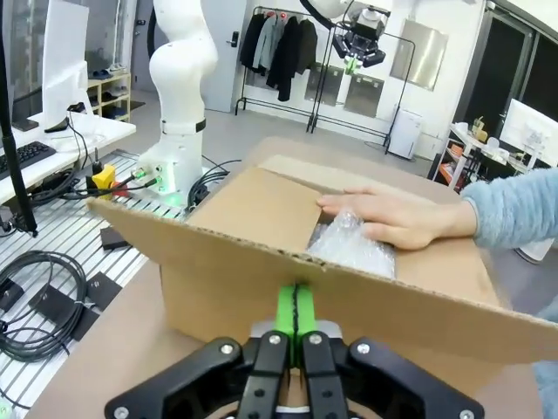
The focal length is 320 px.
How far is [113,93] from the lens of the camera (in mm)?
2846

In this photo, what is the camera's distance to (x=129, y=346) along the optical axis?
0.286 metres

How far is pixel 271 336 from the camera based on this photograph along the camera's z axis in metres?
0.105

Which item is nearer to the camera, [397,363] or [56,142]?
[397,363]

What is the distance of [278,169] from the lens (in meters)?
0.477

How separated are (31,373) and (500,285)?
2.719 ft

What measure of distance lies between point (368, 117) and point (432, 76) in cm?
106.3

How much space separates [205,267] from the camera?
17.6 cm

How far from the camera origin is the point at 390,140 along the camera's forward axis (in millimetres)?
3750

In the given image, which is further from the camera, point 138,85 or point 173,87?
point 138,85

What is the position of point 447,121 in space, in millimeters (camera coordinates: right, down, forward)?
(2299, -1295, 3703)

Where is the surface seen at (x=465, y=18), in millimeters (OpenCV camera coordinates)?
(2436, -2596, 2973)

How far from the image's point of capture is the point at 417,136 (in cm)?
358.0

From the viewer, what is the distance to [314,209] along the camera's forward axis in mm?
403

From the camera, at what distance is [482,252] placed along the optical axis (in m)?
0.559

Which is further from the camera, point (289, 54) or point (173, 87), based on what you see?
point (289, 54)

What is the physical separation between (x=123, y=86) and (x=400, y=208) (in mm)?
3509

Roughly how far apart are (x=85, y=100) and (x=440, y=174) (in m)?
3.280

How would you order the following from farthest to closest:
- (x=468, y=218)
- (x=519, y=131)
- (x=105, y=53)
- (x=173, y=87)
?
(x=105, y=53), (x=519, y=131), (x=173, y=87), (x=468, y=218)

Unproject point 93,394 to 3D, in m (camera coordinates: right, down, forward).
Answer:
(-0.180, 0.173, 0.227)

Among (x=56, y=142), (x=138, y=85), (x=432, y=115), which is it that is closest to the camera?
(x=56, y=142)

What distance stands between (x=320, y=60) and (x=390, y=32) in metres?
1.007

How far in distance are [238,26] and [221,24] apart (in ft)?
0.816
